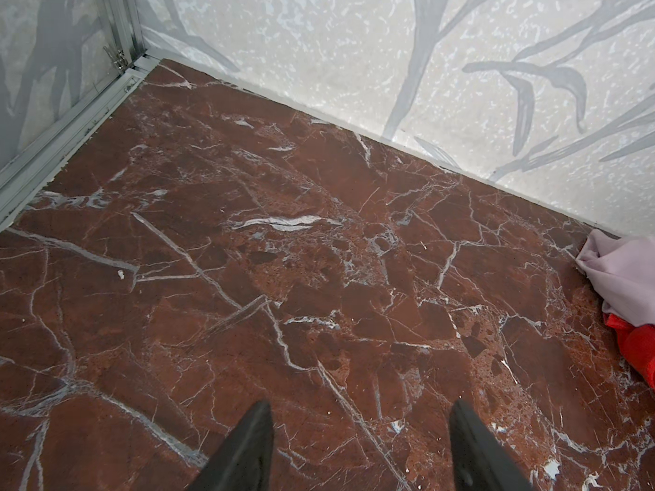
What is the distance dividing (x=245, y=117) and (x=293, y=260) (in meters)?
0.210

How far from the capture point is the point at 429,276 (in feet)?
1.259

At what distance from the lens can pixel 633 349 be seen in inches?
14.19

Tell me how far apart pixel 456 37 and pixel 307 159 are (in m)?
0.244

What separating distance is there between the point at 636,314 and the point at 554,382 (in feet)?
0.461

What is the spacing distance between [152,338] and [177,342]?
19mm

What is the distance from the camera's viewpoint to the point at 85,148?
14.28 inches

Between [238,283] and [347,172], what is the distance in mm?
205

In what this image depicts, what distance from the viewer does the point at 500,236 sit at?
44.9 cm

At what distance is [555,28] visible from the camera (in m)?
0.353

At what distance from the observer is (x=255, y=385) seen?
28.6 centimetres

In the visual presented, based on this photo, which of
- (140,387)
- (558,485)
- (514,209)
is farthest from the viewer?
(514,209)

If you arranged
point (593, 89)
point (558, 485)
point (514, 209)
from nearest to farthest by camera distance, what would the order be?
point (558, 485)
point (593, 89)
point (514, 209)

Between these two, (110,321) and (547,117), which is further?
(547,117)

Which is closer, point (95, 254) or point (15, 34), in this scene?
point (95, 254)

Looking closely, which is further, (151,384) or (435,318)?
(435,318)

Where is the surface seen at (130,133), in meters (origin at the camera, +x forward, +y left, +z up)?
(0.385, 0.218, 0.118)

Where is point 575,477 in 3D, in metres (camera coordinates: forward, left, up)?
(0.303, -0.257, -0.224)

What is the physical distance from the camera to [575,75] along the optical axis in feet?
1.265

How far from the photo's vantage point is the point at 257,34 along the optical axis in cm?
44.4

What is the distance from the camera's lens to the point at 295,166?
41.9 centimetres

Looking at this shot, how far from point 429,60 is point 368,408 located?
0.410m

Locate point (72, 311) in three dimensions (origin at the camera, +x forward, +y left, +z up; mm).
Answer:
(286, 204, -50)
